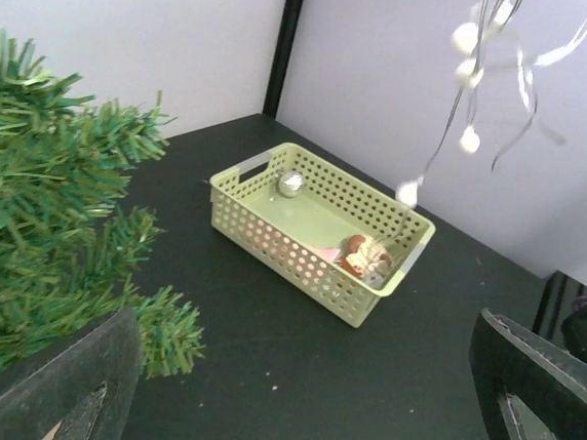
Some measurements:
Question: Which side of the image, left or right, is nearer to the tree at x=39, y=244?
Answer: left

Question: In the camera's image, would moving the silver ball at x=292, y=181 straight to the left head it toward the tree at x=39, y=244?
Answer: yes

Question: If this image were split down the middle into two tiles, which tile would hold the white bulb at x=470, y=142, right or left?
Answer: right

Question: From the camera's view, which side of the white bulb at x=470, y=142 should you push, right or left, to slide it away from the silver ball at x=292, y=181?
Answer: left

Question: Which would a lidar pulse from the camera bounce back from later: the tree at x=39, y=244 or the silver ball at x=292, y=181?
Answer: the silver ball

